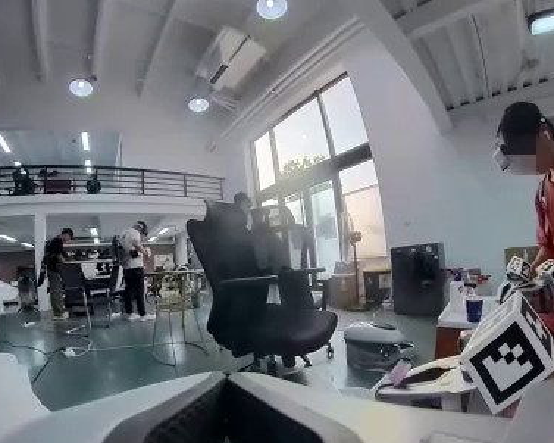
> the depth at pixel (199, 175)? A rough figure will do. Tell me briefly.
The depth is 6.1 m.
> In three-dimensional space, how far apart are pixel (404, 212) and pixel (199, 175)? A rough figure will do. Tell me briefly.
About 5.1 m.
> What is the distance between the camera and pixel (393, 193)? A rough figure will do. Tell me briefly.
Somewhere near 3.5 m.
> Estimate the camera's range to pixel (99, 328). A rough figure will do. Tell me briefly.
The depth is 2.1 m.
